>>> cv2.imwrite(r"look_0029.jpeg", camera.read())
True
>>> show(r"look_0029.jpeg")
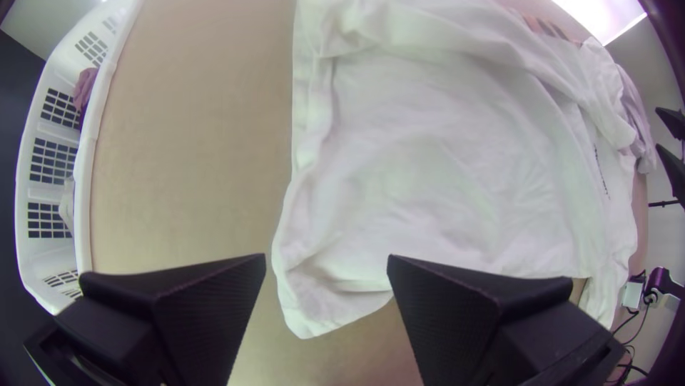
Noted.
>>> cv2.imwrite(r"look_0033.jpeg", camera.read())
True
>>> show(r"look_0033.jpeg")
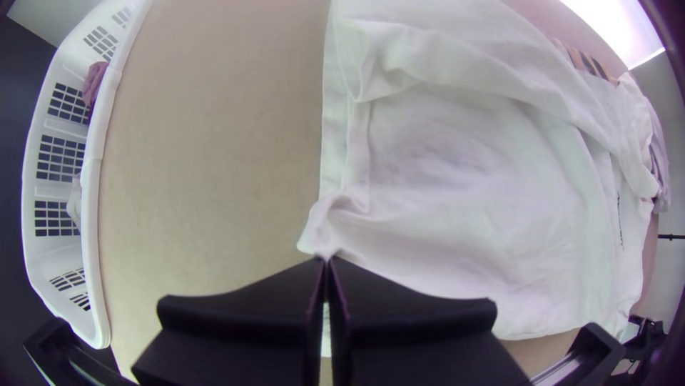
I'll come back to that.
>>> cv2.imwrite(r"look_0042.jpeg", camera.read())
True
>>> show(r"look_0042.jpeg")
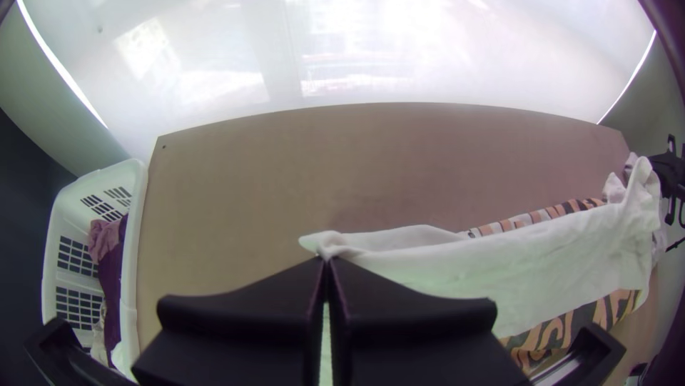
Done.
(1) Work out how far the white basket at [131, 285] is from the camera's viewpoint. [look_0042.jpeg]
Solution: 0.229m
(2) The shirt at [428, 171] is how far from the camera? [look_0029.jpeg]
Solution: 0.178m
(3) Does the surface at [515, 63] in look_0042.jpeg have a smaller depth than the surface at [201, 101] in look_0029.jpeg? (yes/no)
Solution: no
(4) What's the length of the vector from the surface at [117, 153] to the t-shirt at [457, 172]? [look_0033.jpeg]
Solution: 0.301m
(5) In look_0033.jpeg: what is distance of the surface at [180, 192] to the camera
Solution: 0.170m
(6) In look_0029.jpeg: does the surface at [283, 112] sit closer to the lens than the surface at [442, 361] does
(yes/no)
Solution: no
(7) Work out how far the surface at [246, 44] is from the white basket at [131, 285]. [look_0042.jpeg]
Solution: 0.458m
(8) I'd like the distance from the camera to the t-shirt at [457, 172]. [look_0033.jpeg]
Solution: 0.158m
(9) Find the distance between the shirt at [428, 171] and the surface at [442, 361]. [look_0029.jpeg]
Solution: 0.145m
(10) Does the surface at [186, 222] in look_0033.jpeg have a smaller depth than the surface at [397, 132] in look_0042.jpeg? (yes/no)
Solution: yes
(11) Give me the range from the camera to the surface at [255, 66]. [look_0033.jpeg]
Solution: 0.173m
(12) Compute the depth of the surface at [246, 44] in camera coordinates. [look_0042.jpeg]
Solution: 0.401m
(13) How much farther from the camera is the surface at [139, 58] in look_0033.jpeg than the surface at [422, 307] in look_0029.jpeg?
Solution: 0.104m
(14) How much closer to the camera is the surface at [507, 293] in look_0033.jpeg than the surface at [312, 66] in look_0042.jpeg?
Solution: 0.314m
